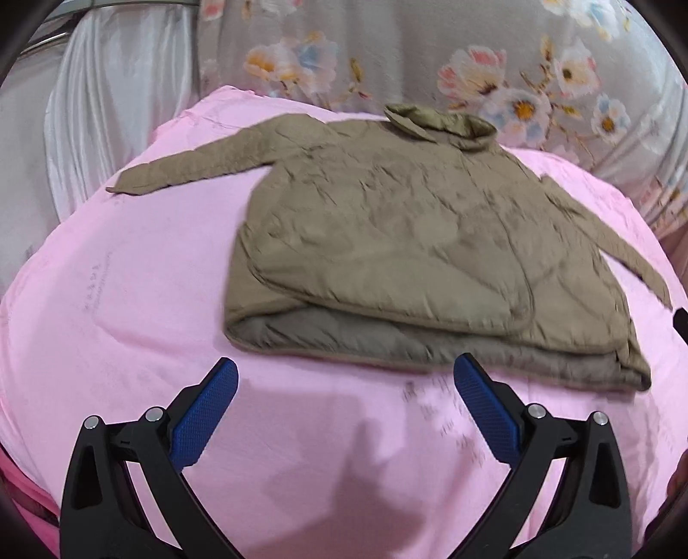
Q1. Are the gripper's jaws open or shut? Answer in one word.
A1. Open

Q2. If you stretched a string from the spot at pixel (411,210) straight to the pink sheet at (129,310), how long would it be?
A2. roughly 28.7 centimeters

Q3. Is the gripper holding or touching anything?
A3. No, the gripper is open and holding nothing.

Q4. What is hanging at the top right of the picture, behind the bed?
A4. A floral curtain

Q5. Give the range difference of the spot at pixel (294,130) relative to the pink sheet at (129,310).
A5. 23.4 centimeters more distance.

